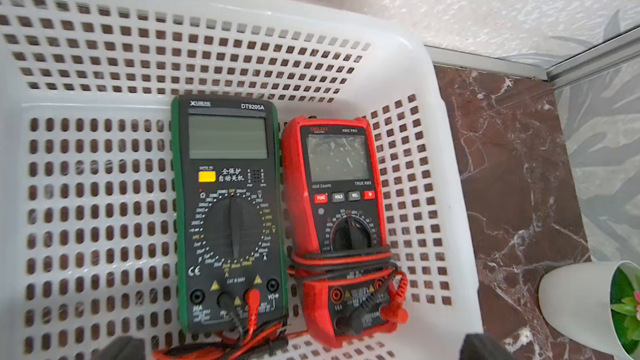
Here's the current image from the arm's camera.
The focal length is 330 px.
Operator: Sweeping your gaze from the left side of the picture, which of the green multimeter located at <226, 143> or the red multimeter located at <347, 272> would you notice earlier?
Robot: the green multimeter
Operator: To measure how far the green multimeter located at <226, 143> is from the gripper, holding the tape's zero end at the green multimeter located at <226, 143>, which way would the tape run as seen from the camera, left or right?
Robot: right
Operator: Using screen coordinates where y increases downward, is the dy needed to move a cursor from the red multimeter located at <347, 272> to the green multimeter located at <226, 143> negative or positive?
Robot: negative
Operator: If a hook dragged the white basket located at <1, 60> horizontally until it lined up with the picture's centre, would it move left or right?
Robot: right
